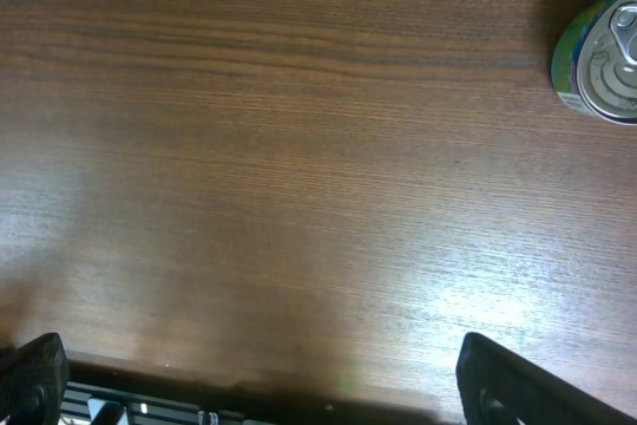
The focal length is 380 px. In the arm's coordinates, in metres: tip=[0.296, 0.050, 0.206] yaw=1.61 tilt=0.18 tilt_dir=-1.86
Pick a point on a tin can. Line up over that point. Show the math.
Tin can: at (599, 54)
Going straight down, the gripper lands at: (313, 156)
Gap right in the image ≈ 0.157 m
Gap up in the image ≈ 0.072 m
Image right, in the arm's axes = (cos(yaw), sin(yaw)) = (cos(1.61), sin(1.61)) = (-0.039, 0.999)
Image up, in the arm's axes = (-sin(yaw), cos(yaw)) = (-0.999, -0.039)
Move = gap right × image right + gap up × image up = 0.157 × (-0.039, 0.999) + 0.072 × (-0.999, -0.039) = (-0.078, 0.154) m
New position = tip + move = (0.296, 0.050) + (-0.078, 0.154) = (0.218, 0.204) m
Length of the move = √((-0.078)² + 0.154²) = 0.173 m
Lined up before the move (within 0.02 m)? 0.173 ≥ 0.02, so no
